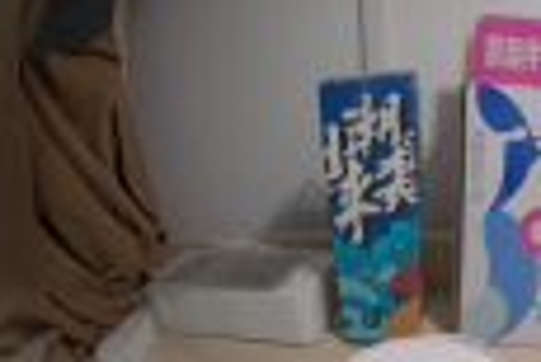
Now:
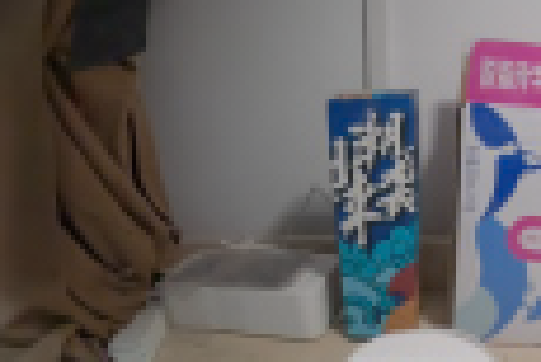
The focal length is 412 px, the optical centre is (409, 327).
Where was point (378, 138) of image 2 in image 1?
[374, 124]
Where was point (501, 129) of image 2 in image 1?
[509, 112]
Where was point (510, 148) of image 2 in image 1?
[519, 133]
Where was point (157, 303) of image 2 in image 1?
[145, 306]
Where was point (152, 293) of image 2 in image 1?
[140, 297]
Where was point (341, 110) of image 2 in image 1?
[333, 93]
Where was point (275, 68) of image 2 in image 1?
[267, 57]
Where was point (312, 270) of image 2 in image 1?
[307, 269]
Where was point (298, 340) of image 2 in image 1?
[293, 345]
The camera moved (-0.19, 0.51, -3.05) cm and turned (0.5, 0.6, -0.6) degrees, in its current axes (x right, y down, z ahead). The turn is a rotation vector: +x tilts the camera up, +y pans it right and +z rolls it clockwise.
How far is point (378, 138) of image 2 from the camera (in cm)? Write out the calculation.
Match in image 1: (374, 124)
Lens distortion: too large to triangulate
Depth by eye: about 29.9 cm
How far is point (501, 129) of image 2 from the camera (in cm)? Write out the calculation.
Match in image 1: (509, 112)
Lens distortion: too large to triangulate
Depth by eye: about 28.9 cm
